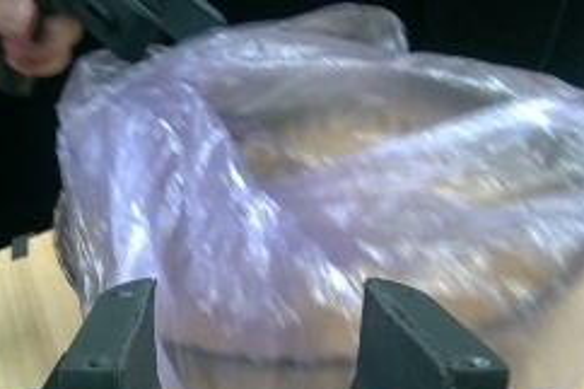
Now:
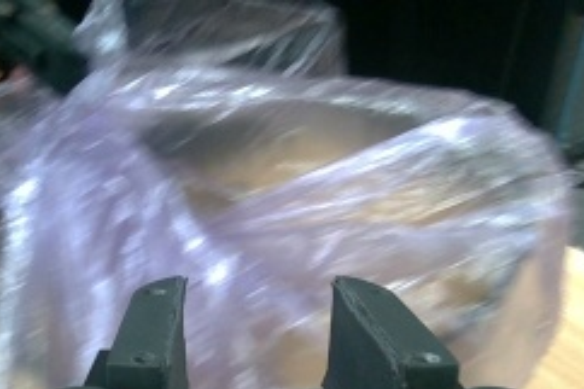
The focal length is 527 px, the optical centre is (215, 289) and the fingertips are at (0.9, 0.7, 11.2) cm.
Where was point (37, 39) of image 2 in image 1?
[112, 2]
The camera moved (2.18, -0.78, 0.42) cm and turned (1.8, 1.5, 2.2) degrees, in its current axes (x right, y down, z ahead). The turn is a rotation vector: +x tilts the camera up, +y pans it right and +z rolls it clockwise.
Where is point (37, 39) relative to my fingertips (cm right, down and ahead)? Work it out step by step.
In image 1: (112, 2)
Lens distortion: small
With the camera's turn undone = (112, 2) rotated by (-1.8, -1.5, -2.2) degrees = (89, 26)
Parallax in x = 89 - 37 = 52 px
Pixels from centre = 89 - 215 = -126 px
Depth = (focal length · move right - pixels from centre · move ahead) / parallax = (527 · 2.18 - (-126) · 0.42) / 52 = (1148.86 - (-52.92)) / 52 = 1201.78 / 52 = 23.1 cm
Right of the camera = (x - centre x) · depth / focal length = (37 - 215) · 23.1 / 527 = -7.8 cm
Down from the camera = (y - centre y) · depth / focal length = (39 - 289) · 23.1 / 527 = -11.0 cm
From the fingertips = (right, down, depth) - fingertips = (-7.8, -11.0, 23.1) - (0.9, 0.7, 11.2) = (-8.7, -11.7, 11.9) cm
Between the fingers? no
